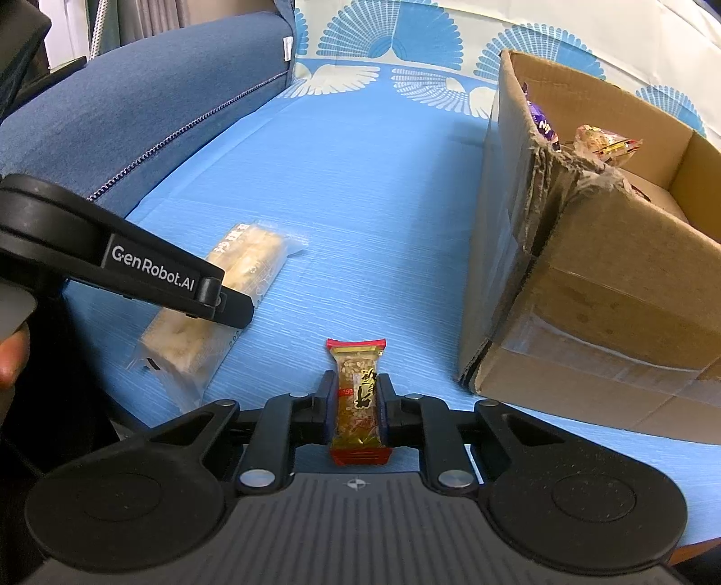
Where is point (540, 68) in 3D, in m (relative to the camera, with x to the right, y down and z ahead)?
(0.203, -0.261, 0.268)

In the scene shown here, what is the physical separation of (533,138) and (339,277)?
0.523ft

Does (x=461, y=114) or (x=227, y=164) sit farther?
(x=461, y=114)

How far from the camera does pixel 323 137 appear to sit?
367mm

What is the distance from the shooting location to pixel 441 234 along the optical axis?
0.832ft

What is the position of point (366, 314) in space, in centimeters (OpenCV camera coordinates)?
(0.4, 0.8, 20.4)

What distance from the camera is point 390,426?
0.303 ft

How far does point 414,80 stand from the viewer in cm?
51.5

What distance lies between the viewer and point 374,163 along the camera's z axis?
1.071 ft

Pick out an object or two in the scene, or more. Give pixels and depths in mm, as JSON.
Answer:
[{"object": "small bar", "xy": [358, 396], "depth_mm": 136}, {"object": "box", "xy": [586, 288], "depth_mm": 92}]

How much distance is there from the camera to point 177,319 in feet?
0.54

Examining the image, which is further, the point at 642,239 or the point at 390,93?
the point at 390,93

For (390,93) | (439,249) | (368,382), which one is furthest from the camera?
(390,93)

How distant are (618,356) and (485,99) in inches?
21.41

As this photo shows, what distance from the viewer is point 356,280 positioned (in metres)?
0.22

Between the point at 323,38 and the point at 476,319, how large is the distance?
25.06 inches

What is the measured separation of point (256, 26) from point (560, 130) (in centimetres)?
50.4

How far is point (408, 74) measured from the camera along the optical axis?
1.696 ft
